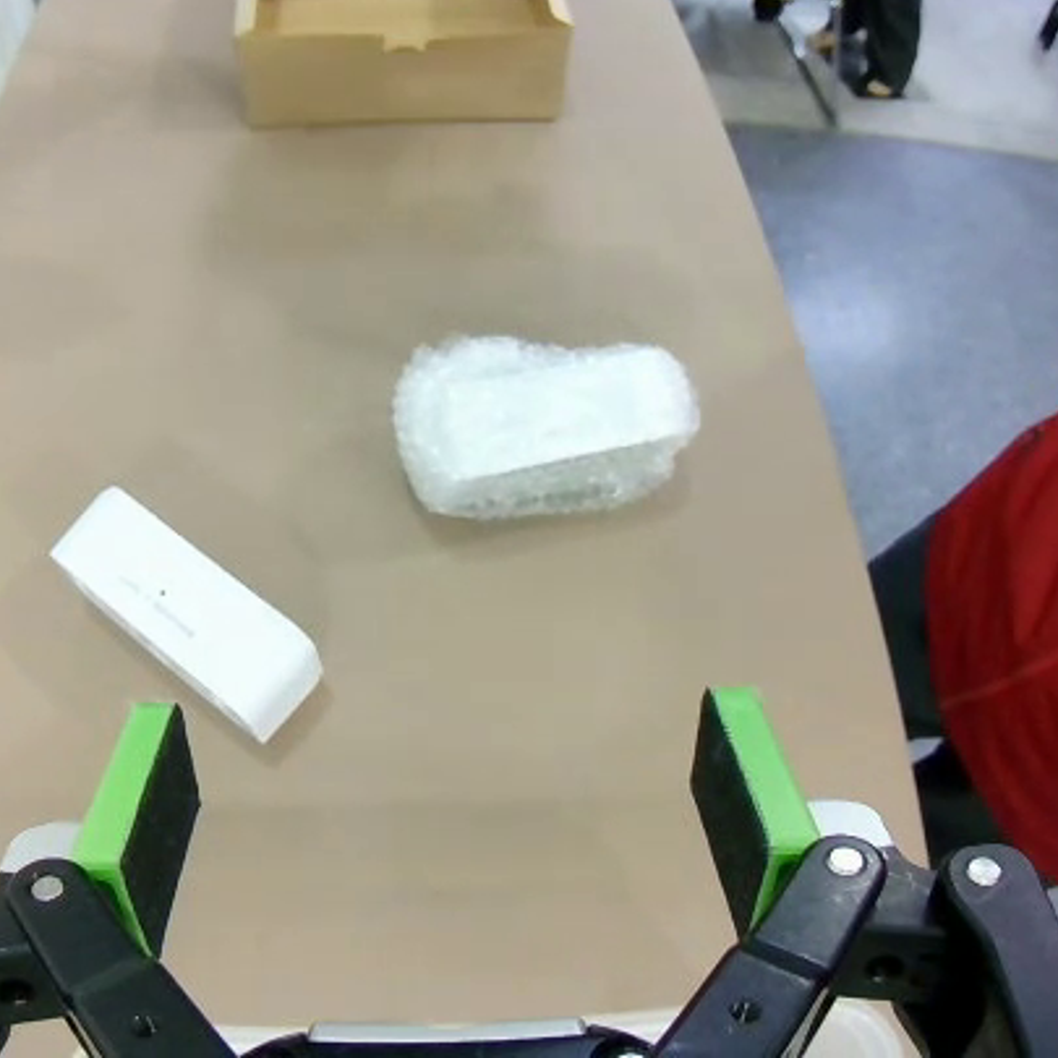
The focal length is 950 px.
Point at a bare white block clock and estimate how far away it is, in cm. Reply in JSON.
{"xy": [186, 612], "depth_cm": 41.7}
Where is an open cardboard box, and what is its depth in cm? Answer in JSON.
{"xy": [400, 3], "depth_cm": 78.5}
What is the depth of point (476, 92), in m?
0.680
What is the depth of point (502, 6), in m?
0.787
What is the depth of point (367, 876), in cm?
42.4
